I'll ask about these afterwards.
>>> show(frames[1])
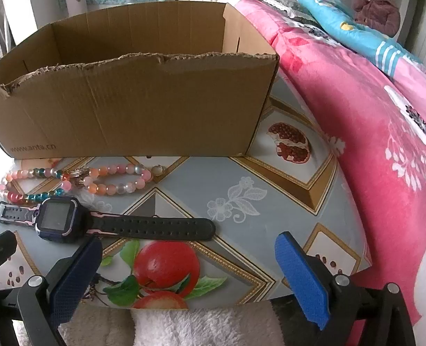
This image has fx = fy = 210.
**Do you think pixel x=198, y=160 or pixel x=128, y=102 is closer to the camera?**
That would be pixel x=128, y=102.

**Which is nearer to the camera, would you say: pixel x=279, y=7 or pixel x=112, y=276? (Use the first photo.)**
Pixel x=112, y=276 is closer.

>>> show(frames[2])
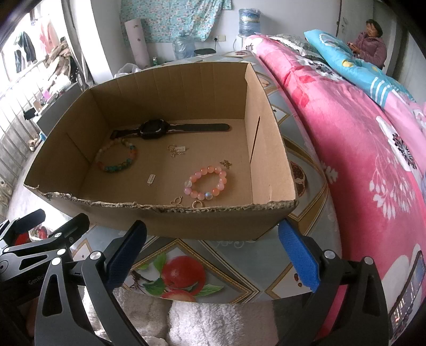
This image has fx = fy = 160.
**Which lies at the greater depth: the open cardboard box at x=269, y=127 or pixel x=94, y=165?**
Pixel x=94, y=165 is the more distant one.

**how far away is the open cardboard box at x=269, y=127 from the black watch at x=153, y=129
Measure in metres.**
Roughly 0.209 metres.

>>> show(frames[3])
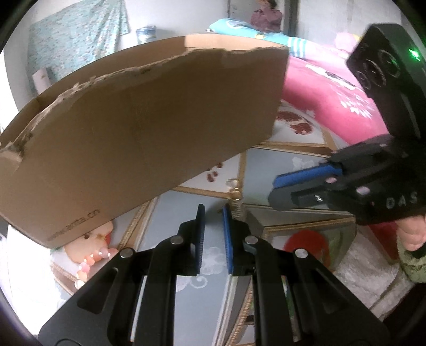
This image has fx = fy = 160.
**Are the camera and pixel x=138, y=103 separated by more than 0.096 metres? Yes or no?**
No.

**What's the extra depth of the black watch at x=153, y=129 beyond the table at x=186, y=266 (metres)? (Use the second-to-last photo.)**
Roughly 0.105 metres farther from the camera.

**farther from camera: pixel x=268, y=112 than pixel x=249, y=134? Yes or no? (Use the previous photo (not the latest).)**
No.

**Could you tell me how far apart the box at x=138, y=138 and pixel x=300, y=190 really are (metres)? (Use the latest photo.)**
The distance is about 0.109 metres.

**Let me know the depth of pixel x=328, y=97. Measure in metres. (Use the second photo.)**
0.273 metres or so.

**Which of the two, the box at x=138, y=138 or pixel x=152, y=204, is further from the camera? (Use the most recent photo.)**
It's pixel x=152, y=204.

